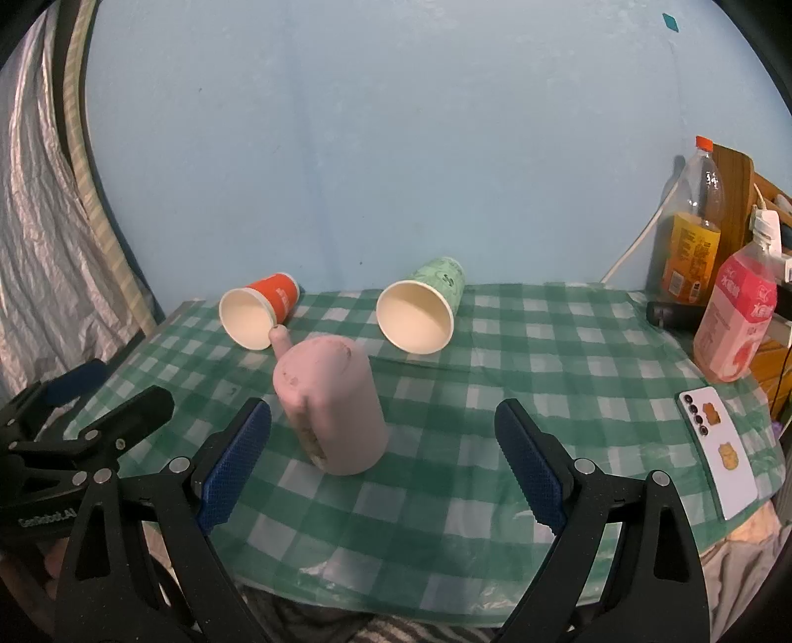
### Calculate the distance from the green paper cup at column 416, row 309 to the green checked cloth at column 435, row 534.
25.7 cm

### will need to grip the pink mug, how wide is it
6.2 cm

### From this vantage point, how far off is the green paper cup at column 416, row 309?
37.2 cm

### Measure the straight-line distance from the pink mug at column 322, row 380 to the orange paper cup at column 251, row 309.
27.4 cm

